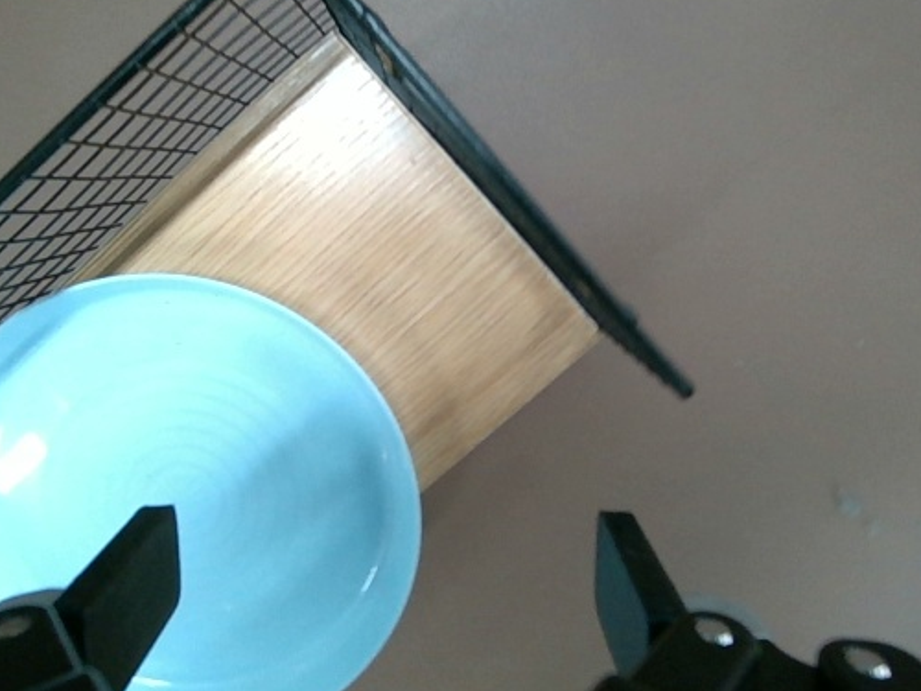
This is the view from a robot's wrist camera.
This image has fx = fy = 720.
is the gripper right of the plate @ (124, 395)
yes
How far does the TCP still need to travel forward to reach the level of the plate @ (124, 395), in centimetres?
Close to 10.4cm.
